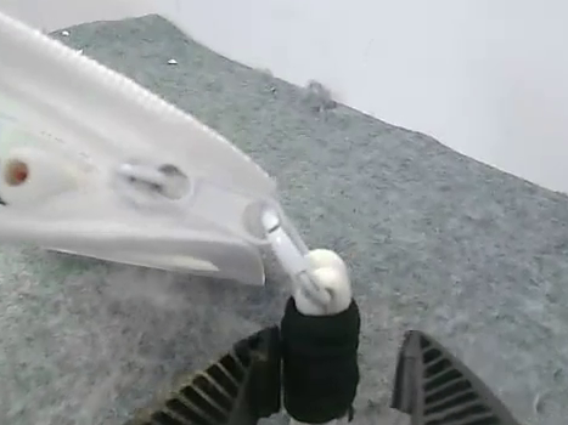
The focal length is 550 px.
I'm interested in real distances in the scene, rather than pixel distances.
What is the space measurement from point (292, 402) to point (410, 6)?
368mm

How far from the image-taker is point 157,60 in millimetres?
554

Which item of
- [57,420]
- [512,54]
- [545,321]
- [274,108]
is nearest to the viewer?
[57,420]

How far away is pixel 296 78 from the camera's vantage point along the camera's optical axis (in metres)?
0.516

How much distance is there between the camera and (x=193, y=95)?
0.497 m

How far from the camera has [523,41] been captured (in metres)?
0.369

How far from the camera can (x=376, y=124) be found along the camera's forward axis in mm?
470

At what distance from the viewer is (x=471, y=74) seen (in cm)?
40.2

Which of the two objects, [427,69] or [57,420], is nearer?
[57,420]

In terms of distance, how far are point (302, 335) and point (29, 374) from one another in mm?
182

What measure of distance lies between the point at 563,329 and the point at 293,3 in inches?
13.75

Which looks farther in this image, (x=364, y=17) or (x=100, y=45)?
(x=100, y=45)

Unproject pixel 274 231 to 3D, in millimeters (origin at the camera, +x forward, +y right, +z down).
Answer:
(114, -2, 4)

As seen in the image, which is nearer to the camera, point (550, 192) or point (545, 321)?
point (545, 321)

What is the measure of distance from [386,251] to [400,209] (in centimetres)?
5.0

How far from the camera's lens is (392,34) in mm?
434

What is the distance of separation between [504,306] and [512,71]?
0.589 feet

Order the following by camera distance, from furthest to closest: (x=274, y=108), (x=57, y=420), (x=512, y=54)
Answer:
(x=274, y=108)
(x=512, y=54)
(x=57, y=420)

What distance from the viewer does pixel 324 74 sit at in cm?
49.4

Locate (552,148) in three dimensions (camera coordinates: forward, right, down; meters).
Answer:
(0.381, 0.191, -0.046)

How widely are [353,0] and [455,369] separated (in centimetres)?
39.3

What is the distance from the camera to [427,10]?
407 mm

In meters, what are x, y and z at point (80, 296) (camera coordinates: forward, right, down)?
(0.288, -0.103, 0.043)
